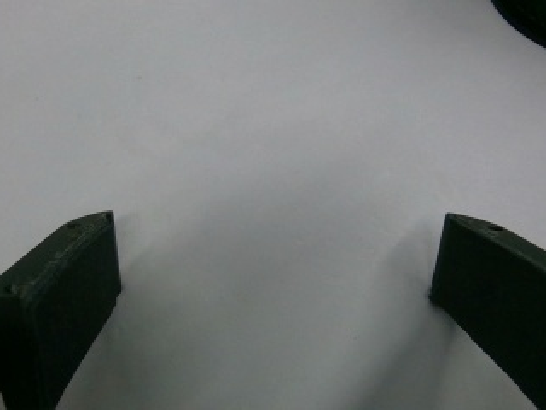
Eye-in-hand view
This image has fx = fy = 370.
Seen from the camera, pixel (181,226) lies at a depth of 11.0 centimetres.
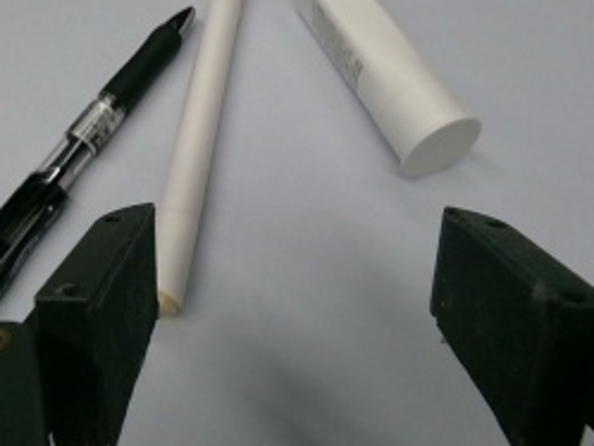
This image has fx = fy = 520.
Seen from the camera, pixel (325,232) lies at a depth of 16.4 centimetres.
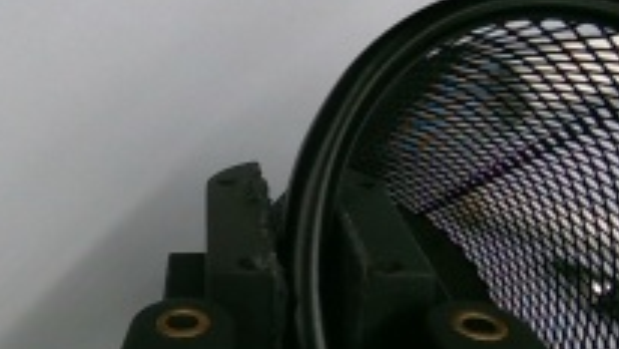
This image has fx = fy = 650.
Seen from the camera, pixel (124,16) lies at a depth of 21.4 centimetres.
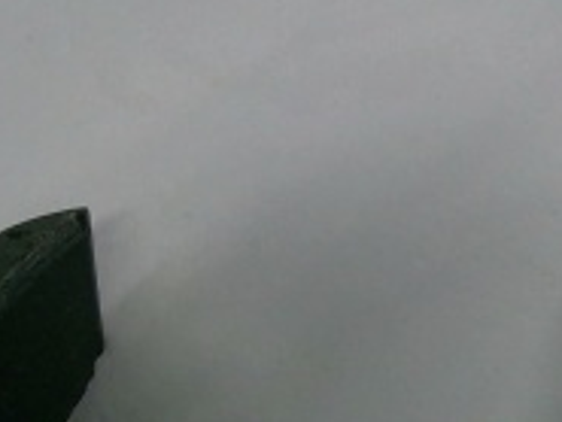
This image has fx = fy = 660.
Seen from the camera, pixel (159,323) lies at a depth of 10.7 centimetres.
